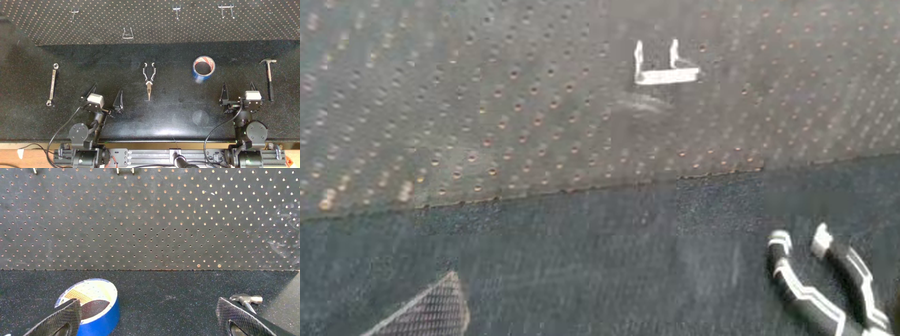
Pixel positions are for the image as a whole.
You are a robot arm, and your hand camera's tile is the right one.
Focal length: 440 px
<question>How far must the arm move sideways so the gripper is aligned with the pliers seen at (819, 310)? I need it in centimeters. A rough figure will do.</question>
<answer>Roughly 8 cm to the right.</answer>
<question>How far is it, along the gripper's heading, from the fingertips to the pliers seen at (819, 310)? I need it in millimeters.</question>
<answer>The pliers seen at (819, 310): 119 mm.</answer>
